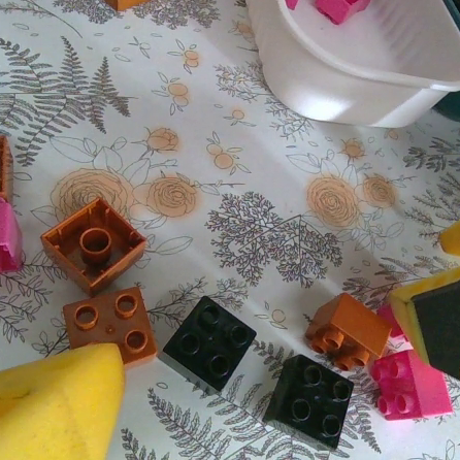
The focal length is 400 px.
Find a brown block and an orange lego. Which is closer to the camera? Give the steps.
Brown block: at (110, 318), depth ≈ 17.1 cm
Orange lego: at (347, 331), depth ≈ 19.5 cm
Depths: 17.1 < 19.5
Closer: brown block
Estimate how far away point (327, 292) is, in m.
0.238
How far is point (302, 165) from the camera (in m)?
0.278
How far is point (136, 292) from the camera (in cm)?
17.9
